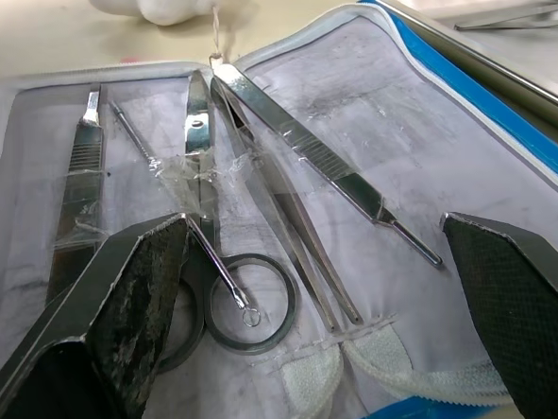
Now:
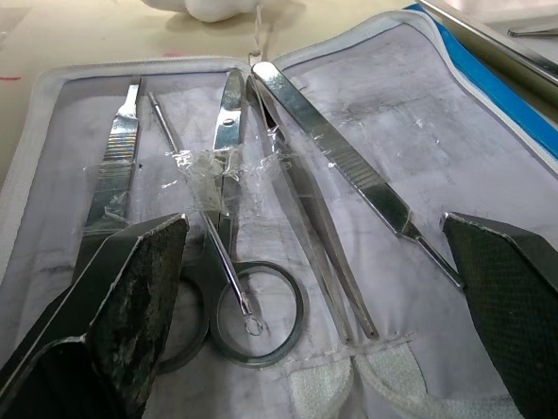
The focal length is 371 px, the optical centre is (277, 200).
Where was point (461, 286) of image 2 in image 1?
[438, 262]
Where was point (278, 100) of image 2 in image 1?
[242, 101]
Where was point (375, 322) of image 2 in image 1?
[358, 308]
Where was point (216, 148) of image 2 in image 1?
[187, 151]
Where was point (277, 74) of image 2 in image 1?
[238, 75]
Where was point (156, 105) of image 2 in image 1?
[119, 113]
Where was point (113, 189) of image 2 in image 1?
[83, 200]
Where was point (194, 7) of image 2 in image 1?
[148, 10]
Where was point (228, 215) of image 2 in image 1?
[205, 217]
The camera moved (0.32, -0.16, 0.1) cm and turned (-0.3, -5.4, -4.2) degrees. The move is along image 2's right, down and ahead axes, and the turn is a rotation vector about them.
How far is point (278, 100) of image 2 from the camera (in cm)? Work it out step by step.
In image 1: (242, 101)
Lens distortion: small
Without the rotation = (242, 101) rotated by (0.3, 5.4, 4.2) degrees = (284, 98)
Disparity in x = 284 − 278 = 6 px, too small to triangulate
Depth ≈ 14.0 cm
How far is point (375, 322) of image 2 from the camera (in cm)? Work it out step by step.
In image 1: (358, 308)
Lens distortion: small
Without the rotation = (358, 308) rotated by (0.3, 5.4, 4.2) degrees = (387, 316)
Disparity in x = 387 − 375 = 12 px
Pixels from centre = 387 − 277 = 110 px
Depth = (focal length × move right − pixels from centre × move ahead) ÷ disparity = (371 × 0.32 − 110 × 0.1) ÷ 12 = (118.72 − 11) ÷ 12 = 107.72 ÷ 12 = 9.0 cm
